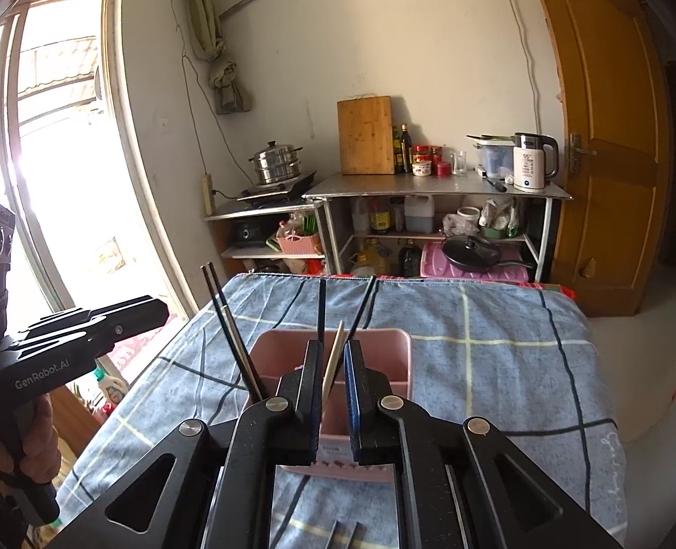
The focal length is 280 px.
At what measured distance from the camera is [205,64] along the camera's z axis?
3.996 ft

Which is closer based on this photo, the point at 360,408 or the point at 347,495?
the point at 360,408

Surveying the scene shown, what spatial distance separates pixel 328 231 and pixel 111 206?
2.88m

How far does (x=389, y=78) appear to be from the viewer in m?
1.22

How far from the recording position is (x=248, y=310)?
0.55 metres

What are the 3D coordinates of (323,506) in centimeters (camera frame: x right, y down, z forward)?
(-1.3, 24.2, 21.7)

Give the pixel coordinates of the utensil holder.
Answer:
[333, 337]

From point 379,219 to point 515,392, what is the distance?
131.5 cm

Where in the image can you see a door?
(605,155)

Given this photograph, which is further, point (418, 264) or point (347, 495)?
point (418, 264)

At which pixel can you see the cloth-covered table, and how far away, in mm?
(492, 360), 343 mm

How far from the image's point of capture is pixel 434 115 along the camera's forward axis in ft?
4.11

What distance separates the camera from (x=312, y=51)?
1.23 metres

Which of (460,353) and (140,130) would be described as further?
(140,130)

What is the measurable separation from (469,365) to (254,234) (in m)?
1.43

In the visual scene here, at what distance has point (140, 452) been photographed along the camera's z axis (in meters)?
0.27

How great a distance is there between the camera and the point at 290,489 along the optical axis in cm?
23.8

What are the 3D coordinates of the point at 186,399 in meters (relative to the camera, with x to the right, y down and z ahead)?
(-0.238, 0.197, 0.363)

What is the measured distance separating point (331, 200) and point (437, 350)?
3.386ft

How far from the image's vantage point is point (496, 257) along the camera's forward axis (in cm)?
113.3
